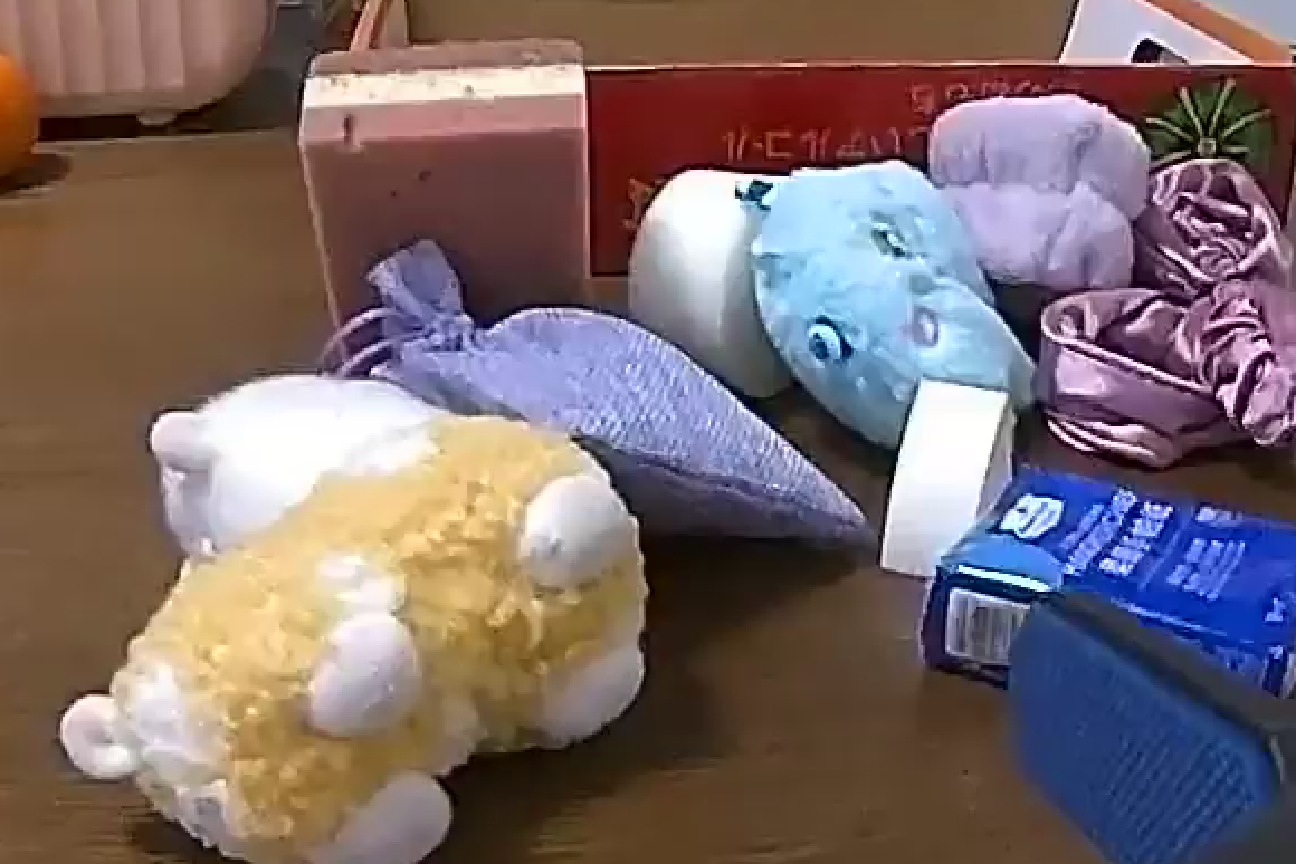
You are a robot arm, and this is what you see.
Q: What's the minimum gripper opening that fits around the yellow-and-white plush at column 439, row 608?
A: approximately 5.2 centimeters
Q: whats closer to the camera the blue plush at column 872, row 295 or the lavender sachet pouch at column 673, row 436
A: the lavender sachet pouch
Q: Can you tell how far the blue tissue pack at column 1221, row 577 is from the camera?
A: approximately 29.5 centimeters
